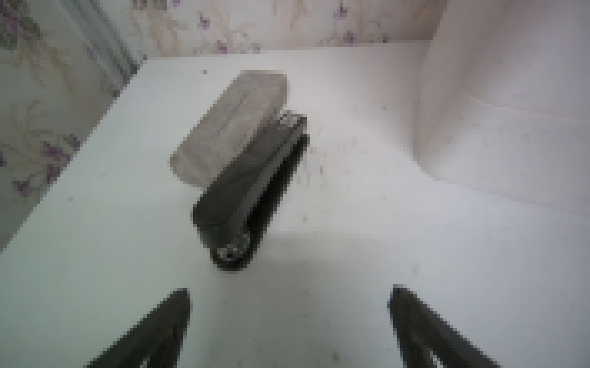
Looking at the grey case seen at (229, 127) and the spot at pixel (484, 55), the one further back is the grey case seen at (229, 127).
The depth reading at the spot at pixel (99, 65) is 35.4cm.
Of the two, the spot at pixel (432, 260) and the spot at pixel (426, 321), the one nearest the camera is the spot at pixel (426, 321).
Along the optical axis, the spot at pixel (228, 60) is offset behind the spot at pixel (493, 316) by 21.2cm.
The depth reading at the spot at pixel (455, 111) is 15.5cm.
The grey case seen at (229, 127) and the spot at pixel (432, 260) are 20.7cm apart.
